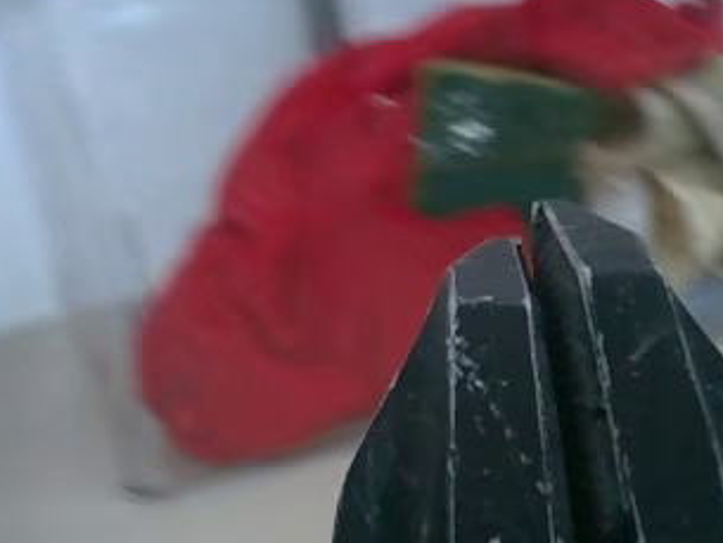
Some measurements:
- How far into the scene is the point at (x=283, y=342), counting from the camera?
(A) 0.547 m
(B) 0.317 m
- B
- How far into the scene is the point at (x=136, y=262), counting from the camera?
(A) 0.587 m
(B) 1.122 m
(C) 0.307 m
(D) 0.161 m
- C
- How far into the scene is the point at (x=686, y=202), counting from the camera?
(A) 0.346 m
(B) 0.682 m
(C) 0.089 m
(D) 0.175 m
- A
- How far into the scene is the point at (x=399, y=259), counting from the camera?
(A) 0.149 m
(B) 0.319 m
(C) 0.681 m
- B
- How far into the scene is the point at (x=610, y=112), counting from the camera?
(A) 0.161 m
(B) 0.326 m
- B
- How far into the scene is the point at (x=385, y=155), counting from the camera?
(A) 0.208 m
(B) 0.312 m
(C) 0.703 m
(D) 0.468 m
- B
